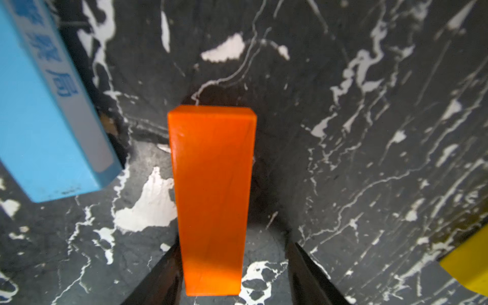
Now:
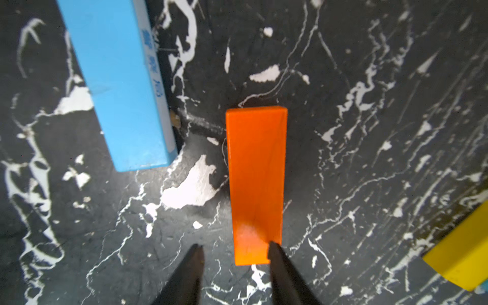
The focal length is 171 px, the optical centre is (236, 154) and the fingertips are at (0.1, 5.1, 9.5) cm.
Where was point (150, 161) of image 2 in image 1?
[75, 186]
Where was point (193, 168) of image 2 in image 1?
[147, 184]
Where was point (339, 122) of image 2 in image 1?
[335, 110]
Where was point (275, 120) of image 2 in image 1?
[237, 129]
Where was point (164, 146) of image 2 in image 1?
[88, 166]
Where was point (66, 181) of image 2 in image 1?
out of view
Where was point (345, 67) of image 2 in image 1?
[340, 30]
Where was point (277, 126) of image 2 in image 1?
[240, 137]
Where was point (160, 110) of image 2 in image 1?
[76, 116]
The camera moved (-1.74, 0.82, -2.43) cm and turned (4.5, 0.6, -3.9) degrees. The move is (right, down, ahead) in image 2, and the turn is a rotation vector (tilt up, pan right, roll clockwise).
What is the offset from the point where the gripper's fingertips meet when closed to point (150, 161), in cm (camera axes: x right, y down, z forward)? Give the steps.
Match in image 1: (75, 186)
Lens distortion: small
With the camera's turn undone = (75, 186) rotated by (-4.5, -0.6, 3.9) degrees = (67, 189)
Parallax in x = 67 − 150 = -83 px
Pixels from centre = 67 − 236 = -169 px
Depth = (focal length × move right − pixels from centre × move ahead) ÷ parallax = (171 × (-1.74) − (-169) × (-2.43)) ÷ (-83) = (-297.54 − 410.67) ÷ (-83) = -708.21 ÷ (-83) = 8.5 cm
Right of the camera = (x − centre x) × depth ÷ focal length = (150 − 236) × 8.5 ÷ 171 = -4.3 cm
Down from the camera = (y − centre y) × depth ÷ focal length = (161 − 154) × 8.5 ÷ 171 = 0.3 cm
Offset = (right, down, depth) − fingertips = (-4.3, 0.3, 8.5) − (0.1, 5.1, 9.5) = (-4.4, -4.8, -1.0) cm
Is that point where the fingertips would close? no
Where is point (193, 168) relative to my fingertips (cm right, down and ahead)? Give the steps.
Match in image 1: (147, 184)
Lens distortion: small
With the camera's turn undone = (147, 184) rotated by (-4.5, -0.6, 3.9) degrees = (141, 192)
Parallax in x = 141 − 193 = -52 px
Pixels from centre = 141 − 236 = -95 px
Depth = (focal length × move right − pixels from centre × move ahead) ÷ parallax = (171 × (-1.74) − (-95) × (-2.43)) ÷ (-52) = (-297.54 − 230.85) ÷ (-52) = -528.39 ÷ (-52) = 10.2 cm
Right of the camera = (x − centre x) × depth ÷ focal length = (193 − 236) × 10.2 ÷ 171 = -2.6 cm
Down from the camera = (y − centre y) × depth ÷ focal length = (168 − 154) × 10.2 ÷ 171 = 0.8 cm
Offset = (right, down, depth) − fingertips = (-2.6, 0.8, 10.2) − (0.1, 5.1, 9.5) = (-2.7, -4.3, 0.7) cm
Is that point where the fingertips would close? no
